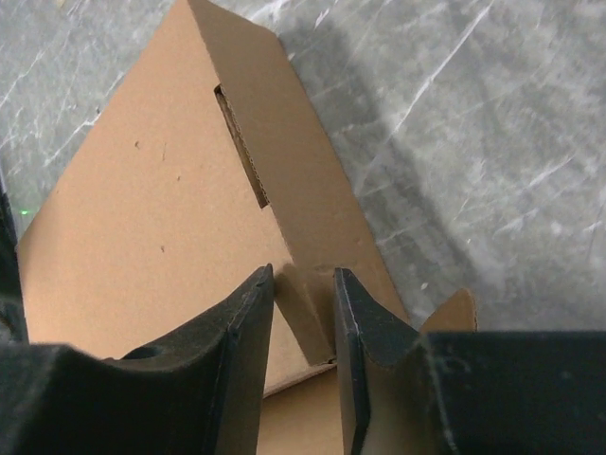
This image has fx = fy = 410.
closest between the spot at <487, 241> and the spot at <92, 225>: spot at <487, 241>
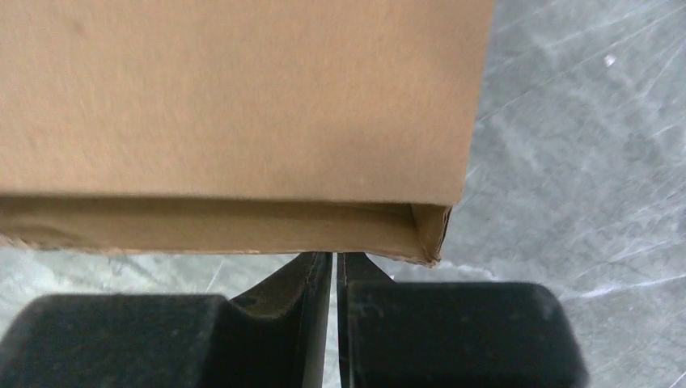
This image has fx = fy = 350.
closest between the spot at <457, 219> and the spot at <320, 198>: spot at <320, 198>
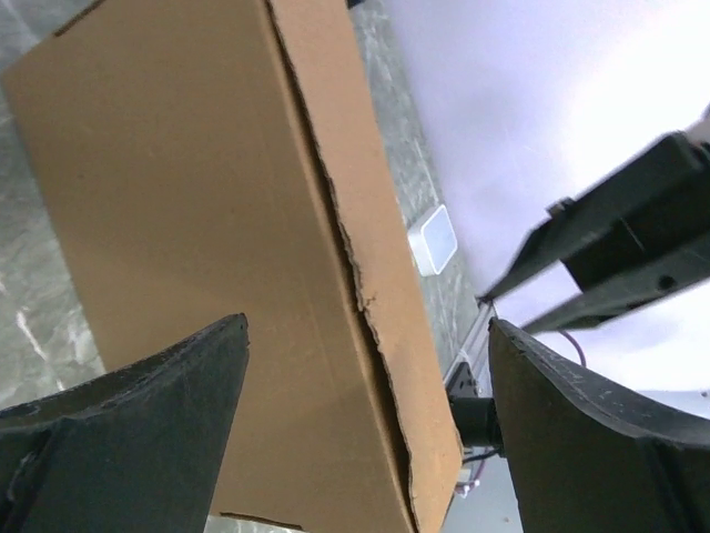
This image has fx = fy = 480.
closest between the spot at <708, 358> and the spot at <18, 318>: spot at <18, 318>
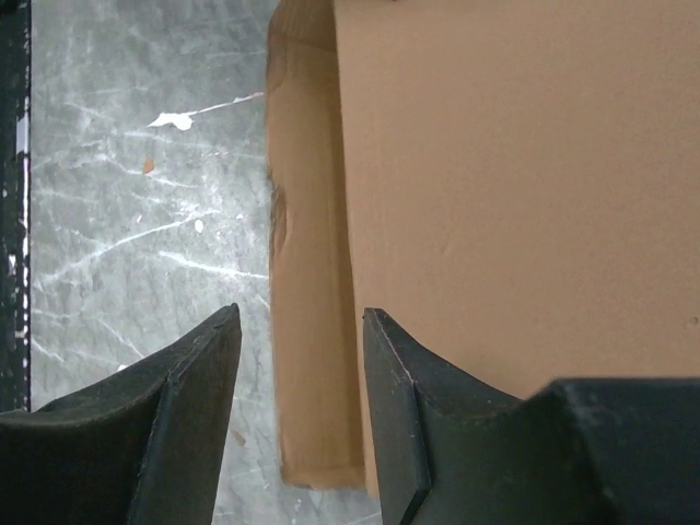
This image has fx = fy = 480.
closest between the spot at <6, 387> and the spot at <588, 266>: spot at <588, 266>
